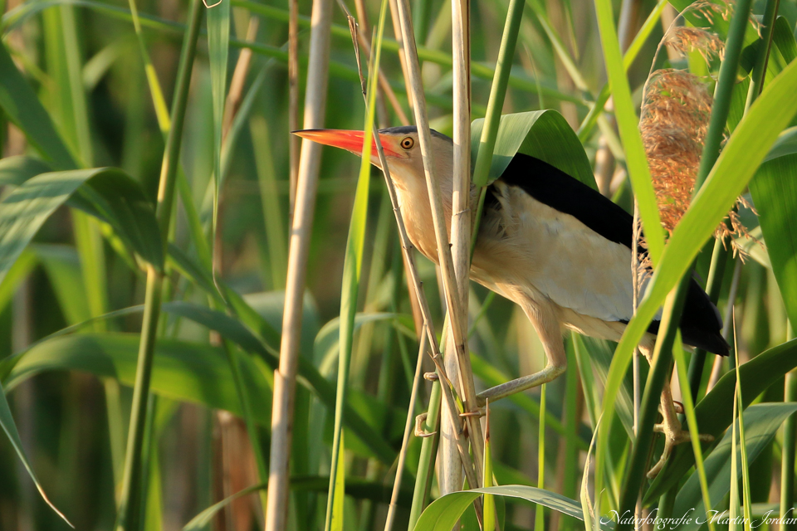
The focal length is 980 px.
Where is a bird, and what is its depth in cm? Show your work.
Pixel: (540, 255)
Opposite edges: (307, 129), (709, 438)
Apparent size = sqrt((709 - 307)**2 + (438 - 129)**2) = 507 px
Actual size ~ 31.3 cm
Distance = focal length * actual size / apparent size = 980 * 31.3 / 507 = 60.5 cm
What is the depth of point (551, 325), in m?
0.613
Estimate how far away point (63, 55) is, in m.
0.759
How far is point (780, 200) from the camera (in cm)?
51.0
